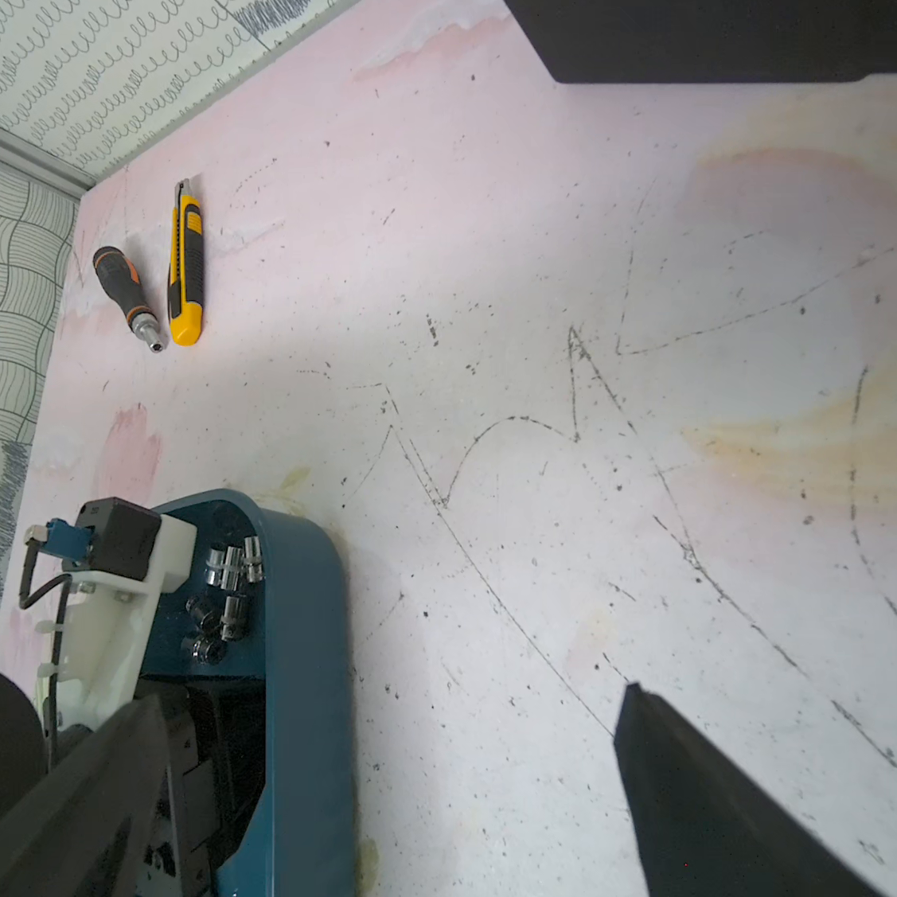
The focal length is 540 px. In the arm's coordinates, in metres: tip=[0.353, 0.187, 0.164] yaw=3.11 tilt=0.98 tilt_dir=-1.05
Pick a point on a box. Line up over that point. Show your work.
Box: pixel (305, 616)
Spot straight below the gripper: (623, 670)
Error right in the picture ≈ -0.134 m
Error up in the picture ≈ 0.017 m
Picture right, in the arm's axes = (cos(yaw), sin(yaw)) = (cos(3.11), sin(3.11)) = (-1.000, 0.032)
Picture up, in the arm's axes = (-sin(yaw), cos(yaw)) = (-0.032, -1.000)
Move = error right * picture right + error up * picture up = -0.134 * (-1.000, 0.032) + 0.017 * (-0.032, -1.000) = (0.133, -0.021) m
Target = tip + move = (0.353, 0.187) + (0.133, -0.021) = (0.486, 0.166) m
Length of the move = sqrt(0.133^2 + (-0.021)^2) = 0.135 m
Already lined up (within 0.02 m)? 0.135 >= 0.02, so no
